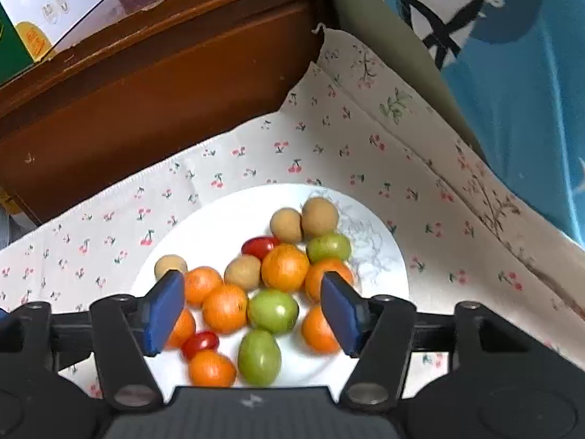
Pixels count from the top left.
the orange at <283, 266> width	3.1 cm
distant one of the white plate at <210, 237>, the cherry tomato at <201, 340>	the white plate
range the white plate at <210, 237> to the cherry tomato at <201, 340>	10.0 cm
